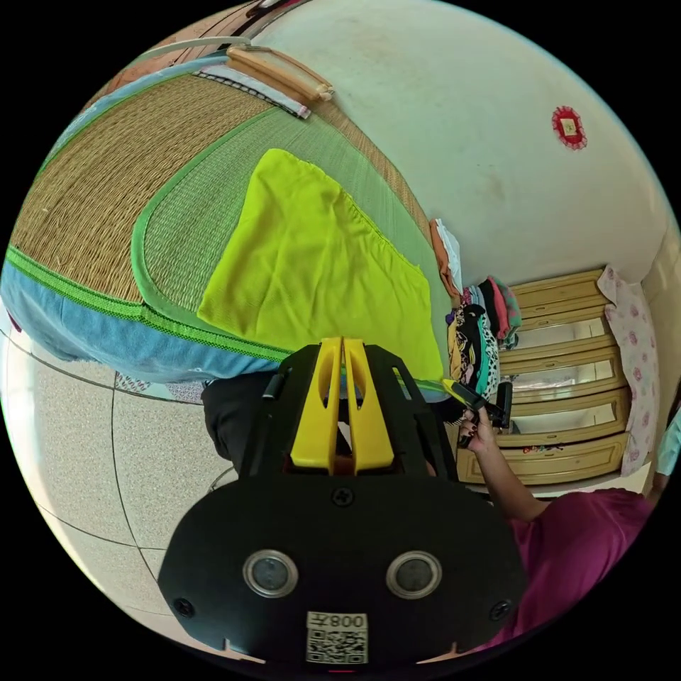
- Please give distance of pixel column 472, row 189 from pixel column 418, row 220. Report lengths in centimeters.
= 47.6
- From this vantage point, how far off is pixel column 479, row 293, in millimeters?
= 1347
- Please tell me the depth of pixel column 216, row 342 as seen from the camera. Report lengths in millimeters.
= 189
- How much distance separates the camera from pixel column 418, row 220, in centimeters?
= 87.6
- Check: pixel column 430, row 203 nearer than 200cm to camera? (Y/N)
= Y.
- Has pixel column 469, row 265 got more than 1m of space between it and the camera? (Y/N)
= Y.
